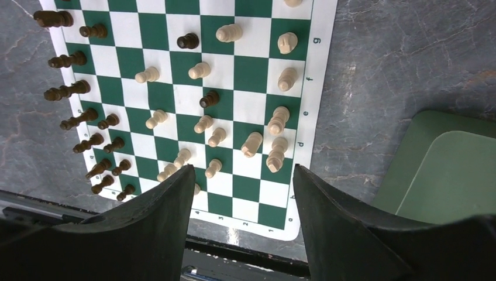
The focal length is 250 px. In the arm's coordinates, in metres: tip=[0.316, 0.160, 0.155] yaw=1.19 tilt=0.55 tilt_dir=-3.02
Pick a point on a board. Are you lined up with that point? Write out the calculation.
Board: pixel (243, 201)
Where the gripper would land: (274, 119)
Gap right in the image ≈ -0.045 m
Gap up in the image ≈ -0.136 m
Image right, in the arm's axes = (cos(yaw), sin(yaw)) = (cos(1.19), sin(1.19)) = (0.372, 0.928)
Image up, in the arm's axes = (-sin(yaw), cos(yaw)) = (-0.928, 0.372)
Move = gap right × image right + gap up × image up = -0.045 × (0.372, 0.928) + (-0.136) × (-0.928, 0.372) = (0.109, -0.092) m
Goal = tip + move = (0.316, 0.160) + (0.109, -0.092) = (0.425, 0.068) m
Distance to move = √(0.109² + (-0.092)²) = 0.143 m
Lined up (within 0.02 m)? 0.143 ≥ 0.02, so no
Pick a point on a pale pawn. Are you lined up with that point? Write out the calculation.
Pale pawn: pixel (159, 117)
Where the gripper would land: (274, 119)
Gap right in the image ≈ -0.147 m
Gap up in the image ≈ -0.020 m
Image right, in the arm's axes = (cos(yaw), sin(yaw)) = (cos(1.19), sin(1.19)) = (0.372, 0.928)
Image up, in the arm's axes = (-sin(yaw), cos(yaw)) = (-0.928, 0.372)
Move = gap right × image right + gap up × image up = -0.147 × (0.372, 0.928) + (-0.020) × (-0.928, 0.372) = (-0.036, -0.144) m
Goal = tip + move = (0.316, 0.160) + (-0.036, -0.144) = (0.280, 0.016) m
Distance to move = √((-0.036)² + (-0.144)²) = 0.148 m
Lined up (within 0.02 m)? 0.148 ≥ 0.02, so no
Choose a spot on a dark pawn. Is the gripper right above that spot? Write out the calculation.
Dark pawn: pixel (188, 42)
Where the gripper would land: (274, 119)
Gap right in the image ≈ -0.092 m
Gap up in the image ≈ 0.066 m
Image right, in the arm's axes = (cos(yaw), sin(yaw)) = (cos(1.19), sin(1.19)) = (0.372, 0.928)
Image up, in the arm's axes = (-sin(yaw), cos(yaw)) = (-0.928, 0.372)
Move = gap right × image right + gap up × image up = -0.092 × (0.372, 0.928) + 0.066 × (-0.928, 0.372) = (-0.095, -0.061) m
Goal = tip + move = (0.316, 0.160) + (-0.095, -0.061) = (0.221, 0.099) m
Distance to move = √((-0.095)² + (-0.061)²) = 0.113 m
Lined up (within 0.02 m)? 0.113 ≥ 0.02, so no
